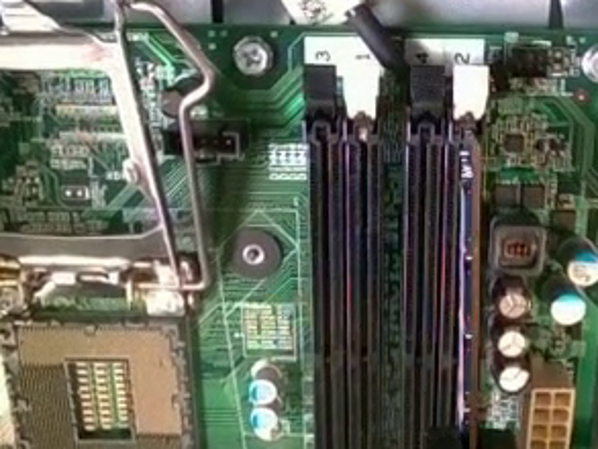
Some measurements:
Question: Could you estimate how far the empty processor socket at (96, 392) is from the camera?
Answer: approx. 0.198 m

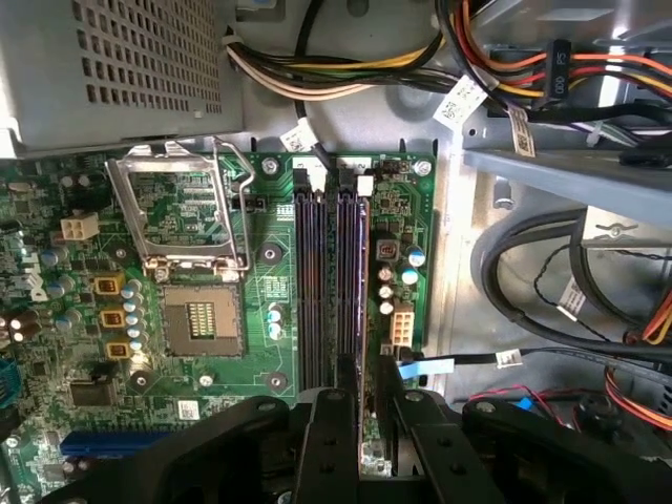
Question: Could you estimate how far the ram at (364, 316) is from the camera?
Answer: approx. 0.191 m

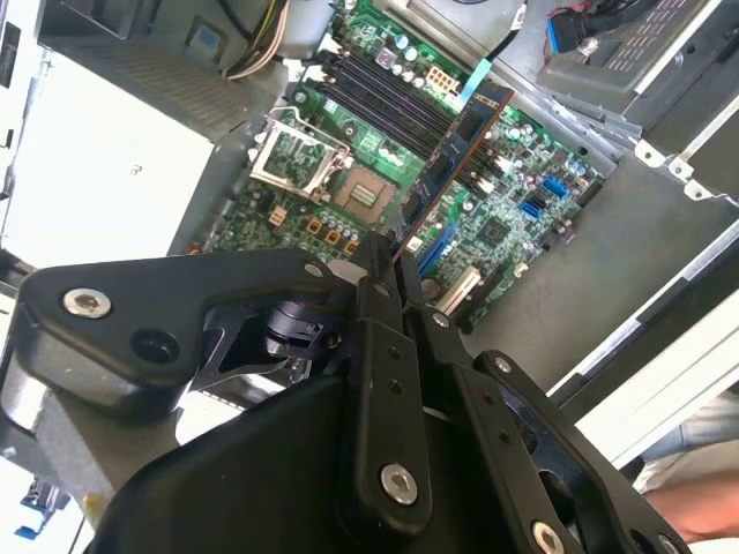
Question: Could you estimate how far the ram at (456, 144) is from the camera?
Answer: approx. 0.140 m

